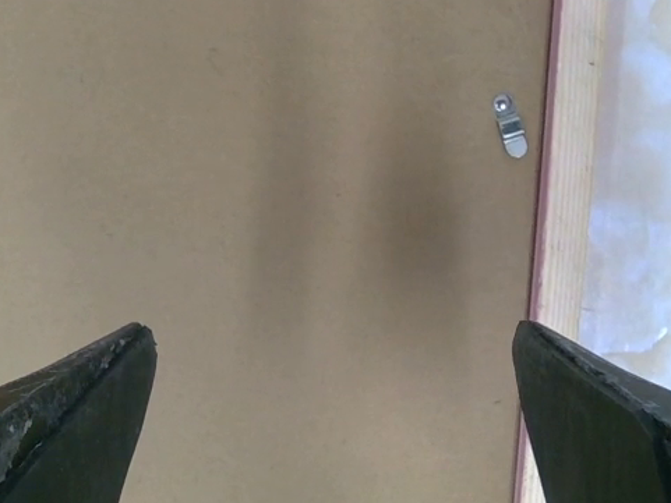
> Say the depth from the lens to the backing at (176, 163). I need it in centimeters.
approx. 24.0 centimeters
